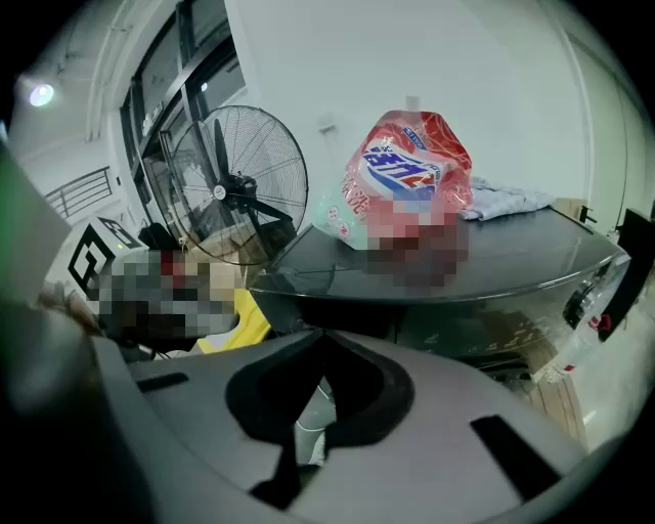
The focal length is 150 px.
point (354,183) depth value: 0.208 metres
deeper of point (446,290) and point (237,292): point (237,292)
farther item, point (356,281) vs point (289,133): point (289,133)
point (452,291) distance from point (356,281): 0.094 metres
